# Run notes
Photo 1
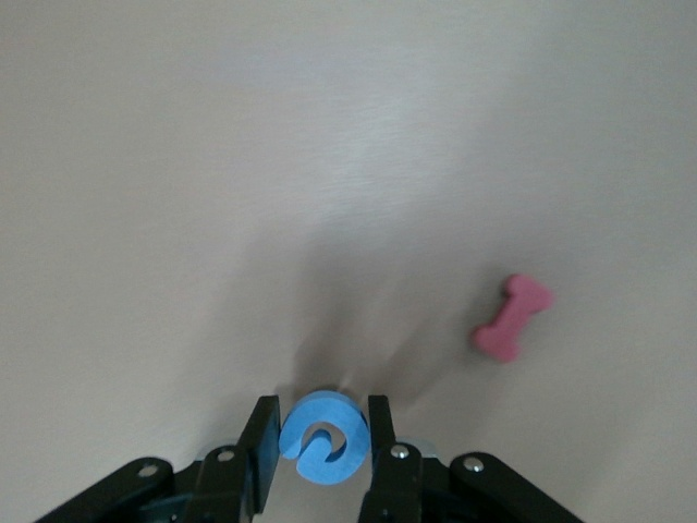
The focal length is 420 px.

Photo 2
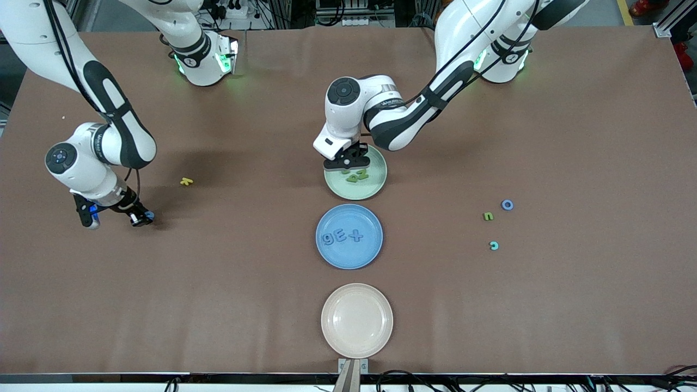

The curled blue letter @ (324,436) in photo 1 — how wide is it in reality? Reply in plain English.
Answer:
Roughly 1.2 inches.
